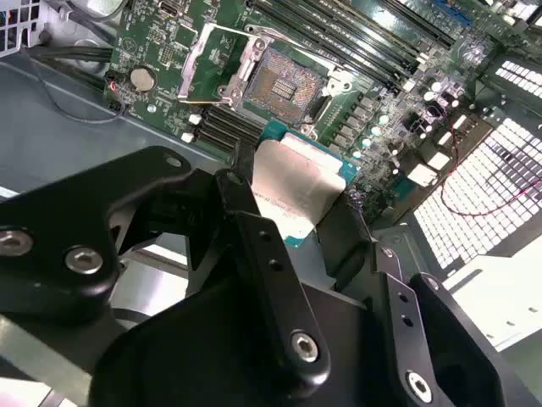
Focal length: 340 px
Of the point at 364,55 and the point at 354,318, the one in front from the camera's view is the point at 354,318.
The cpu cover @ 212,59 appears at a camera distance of 284 millimeters.
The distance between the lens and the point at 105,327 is 61 millimeters.
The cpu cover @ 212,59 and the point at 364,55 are 127 millimeters apart.
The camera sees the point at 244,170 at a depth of 126 millimeters.
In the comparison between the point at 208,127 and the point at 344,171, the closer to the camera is the point at 344,171.
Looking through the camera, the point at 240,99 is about 300 millimeters away.
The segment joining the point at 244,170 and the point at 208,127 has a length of 204 millimeters.
